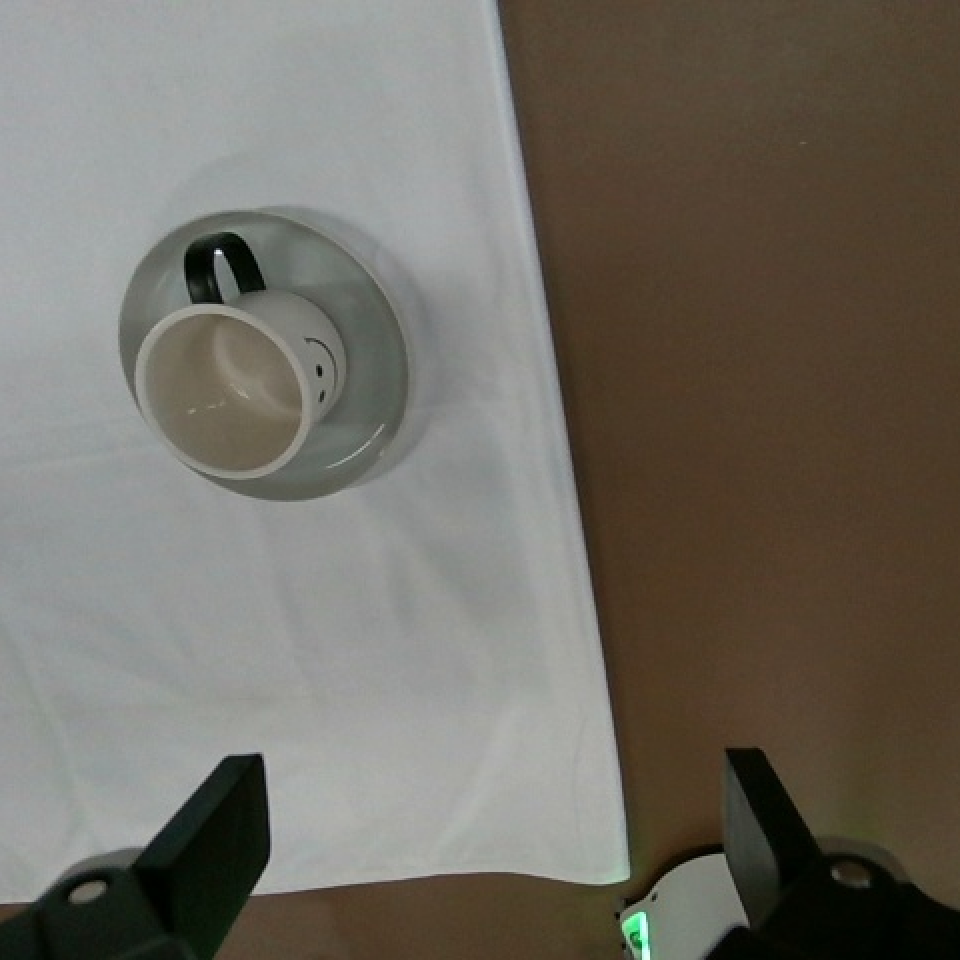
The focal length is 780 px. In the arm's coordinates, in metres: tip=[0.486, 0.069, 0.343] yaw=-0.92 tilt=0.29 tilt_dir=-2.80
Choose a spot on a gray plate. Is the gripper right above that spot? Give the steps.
Gray plate: pixel (299, 261)
Where the gripper would land: (572, 366)
Gap right in the image ~ -0.163 m
Gap up in the image ~ 0.066 m
Image right, in the arm's axes = (cos(yaw), sin(yaw)) = (cos(-0.92), sin(-0.92)) = (0.606, -0.796)
Image up, in the arm's axes = (-sin(yaw), cos(yaw)) = (0.796, 0.606)
Move = gap right * image right + gap up * image up = -0.163 * (0.606, -0.796) + 0.066 * (0.796, 0.606) = (-0.046, 0.170) m
New position = tip + move = (0.486, 0.069) + (-0.046, 0.170) = (0.440, 0.239) m
Length of the move = sqrt((-0.046)**2 + 0.170**2) = 0.176 m
Lined up (within 0.02 m)? 0.176 >= 0.02, so no
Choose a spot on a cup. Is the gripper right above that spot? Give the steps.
Cup: pixel (237, 379)
Where the gripper would land: (572, 366)
Gap right in the image ~ -0.213 m
Gap up in the image ~ -0.006 m
Image right, in the arm's axes = (cos(yaw), sin(yaw)) = (cos(-0.92), sin(-0.92)) = (0.606, -0.796)
Image up, in the arm's axes = (-sin(yaw), cos(yaw)) = (0.796, 0.606)
Move = gap right * image right + gap up * image up = -0.213 * (0.606, -0.796) + (-0.006) * (0.796, 0.606) = (-0.134, 0.166) m
New position = tip + move = (0.486, 0.069) + (-0.134, 0.166) = (0.352, 0.235) m
Length of the move = sqrt((-0.134)**2 + 0.166**2) = 0.213 m
Lined up (within 0.02 m)? 0.213 >= 0.02, so no
